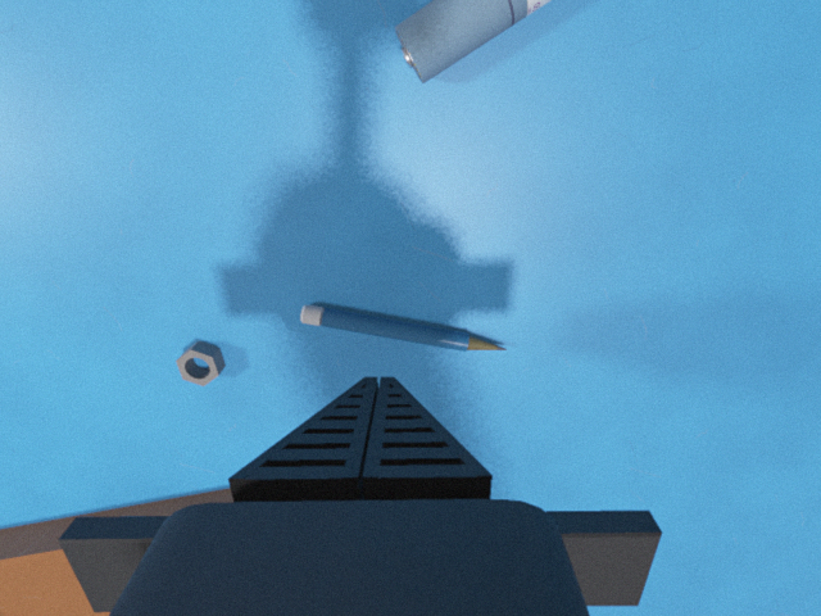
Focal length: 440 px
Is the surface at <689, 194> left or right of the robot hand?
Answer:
Right
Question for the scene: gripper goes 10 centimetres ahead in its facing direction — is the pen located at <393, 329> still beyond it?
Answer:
No
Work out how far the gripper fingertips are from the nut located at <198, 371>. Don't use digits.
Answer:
Ten centimetres
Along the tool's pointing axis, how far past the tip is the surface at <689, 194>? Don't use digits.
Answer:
Six centimetres
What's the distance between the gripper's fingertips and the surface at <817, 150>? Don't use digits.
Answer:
Eighteen centimetres
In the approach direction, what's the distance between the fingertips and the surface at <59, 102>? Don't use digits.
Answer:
Six centimetres
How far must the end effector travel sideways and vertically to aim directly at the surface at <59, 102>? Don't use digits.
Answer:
Left eleven centimetres, up nine centimetres
